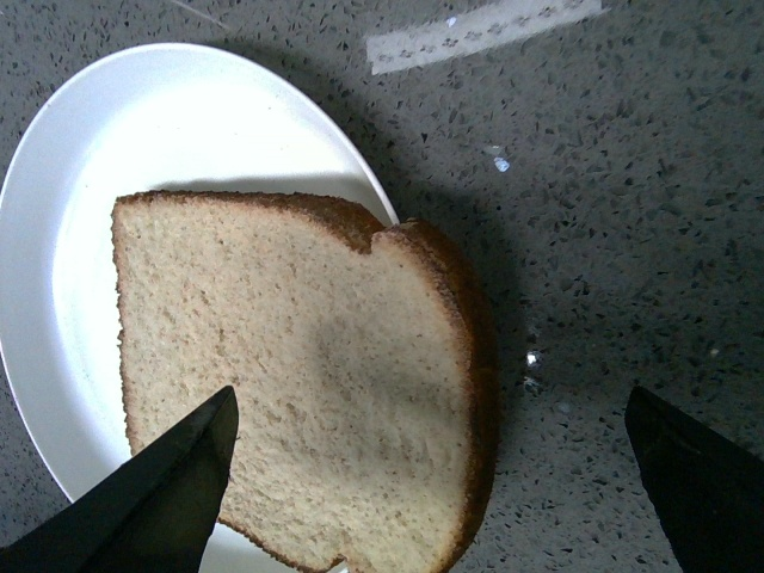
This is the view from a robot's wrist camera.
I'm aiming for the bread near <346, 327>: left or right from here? Left, as far as I can tell.
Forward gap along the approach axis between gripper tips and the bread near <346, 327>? Still 19 mm.
